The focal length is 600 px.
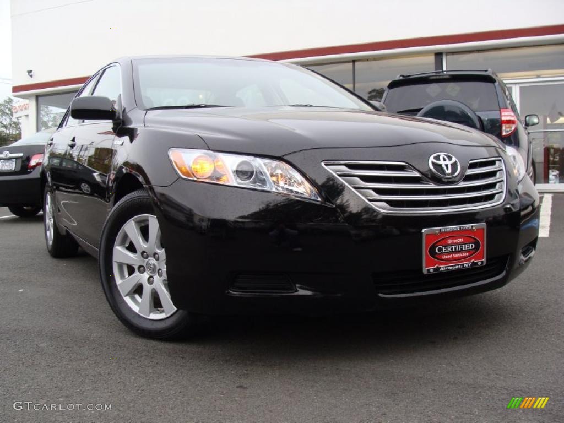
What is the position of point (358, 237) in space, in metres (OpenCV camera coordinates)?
(0.30, 0.10, 2.35)

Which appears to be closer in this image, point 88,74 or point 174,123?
point 174,123

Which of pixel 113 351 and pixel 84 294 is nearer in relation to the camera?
pixel 113 351

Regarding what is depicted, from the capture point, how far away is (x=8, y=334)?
3.06m

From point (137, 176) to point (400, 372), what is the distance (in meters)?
1.47

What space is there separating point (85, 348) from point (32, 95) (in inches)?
669

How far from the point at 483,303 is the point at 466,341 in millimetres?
707

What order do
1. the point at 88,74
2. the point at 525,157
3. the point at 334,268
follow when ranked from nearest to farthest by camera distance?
1. the point at 334,268
2. the point at 525,157
3. the point at 88,74

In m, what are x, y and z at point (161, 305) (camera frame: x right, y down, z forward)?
(-0.58, 0.45, 2.87)

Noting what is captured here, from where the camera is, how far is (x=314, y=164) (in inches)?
94.7

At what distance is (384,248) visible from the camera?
2.37 metres

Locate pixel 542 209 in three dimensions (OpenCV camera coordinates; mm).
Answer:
(3601, -34, 8227)

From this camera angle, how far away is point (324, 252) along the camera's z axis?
2.34 metres

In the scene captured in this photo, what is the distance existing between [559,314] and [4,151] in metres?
7.46

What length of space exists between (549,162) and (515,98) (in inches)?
55.1

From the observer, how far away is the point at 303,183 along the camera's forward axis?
2383 mm

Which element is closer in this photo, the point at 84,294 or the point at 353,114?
the point at 353,114

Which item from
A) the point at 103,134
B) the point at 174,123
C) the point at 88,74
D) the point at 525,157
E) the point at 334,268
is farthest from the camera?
the point at 88,74

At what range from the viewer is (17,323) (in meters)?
3.27

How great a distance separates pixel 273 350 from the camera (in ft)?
8.90

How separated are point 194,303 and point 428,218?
3.37 feet

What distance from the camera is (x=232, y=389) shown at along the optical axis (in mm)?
2303

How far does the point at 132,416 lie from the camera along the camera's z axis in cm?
209
